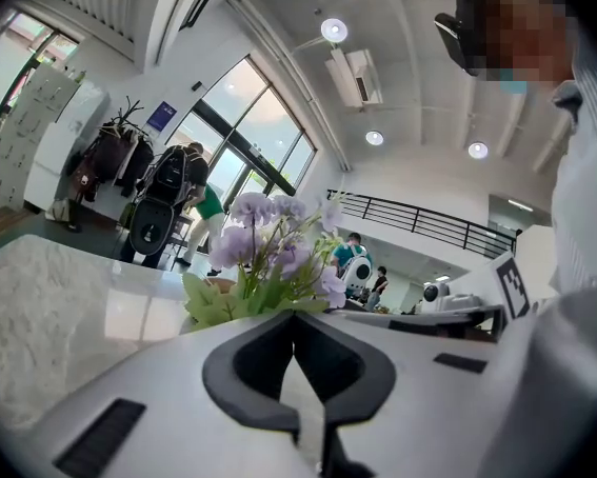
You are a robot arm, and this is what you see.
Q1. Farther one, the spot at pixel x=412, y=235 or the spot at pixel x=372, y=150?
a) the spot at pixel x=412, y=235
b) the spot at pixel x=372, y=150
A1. b)

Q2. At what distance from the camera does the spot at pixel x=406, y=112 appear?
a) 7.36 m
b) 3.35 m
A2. b)

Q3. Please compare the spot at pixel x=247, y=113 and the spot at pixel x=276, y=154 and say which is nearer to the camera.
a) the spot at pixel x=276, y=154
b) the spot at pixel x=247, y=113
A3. b)

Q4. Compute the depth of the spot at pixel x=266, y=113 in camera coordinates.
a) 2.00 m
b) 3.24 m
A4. b)

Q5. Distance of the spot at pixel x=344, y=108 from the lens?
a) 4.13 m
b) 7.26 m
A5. a)

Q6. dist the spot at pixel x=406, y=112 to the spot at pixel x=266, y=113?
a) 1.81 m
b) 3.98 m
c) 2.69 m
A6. b)

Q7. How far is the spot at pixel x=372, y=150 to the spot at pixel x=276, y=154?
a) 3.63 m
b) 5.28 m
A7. a)

